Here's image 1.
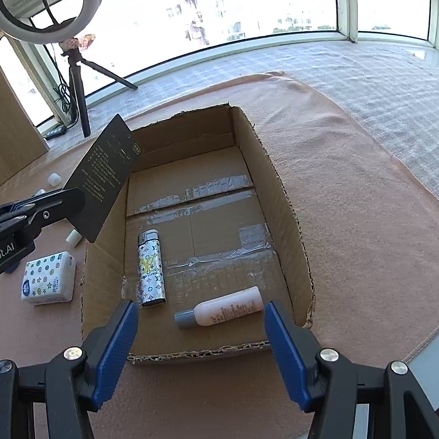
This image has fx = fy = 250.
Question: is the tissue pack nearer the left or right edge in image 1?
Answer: Left.

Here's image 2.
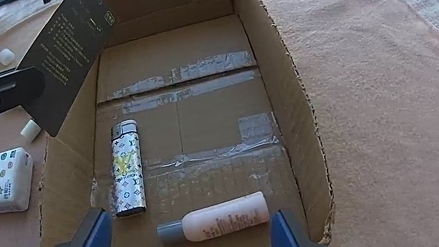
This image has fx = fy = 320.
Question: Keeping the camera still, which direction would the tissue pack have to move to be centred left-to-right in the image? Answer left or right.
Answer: Right.

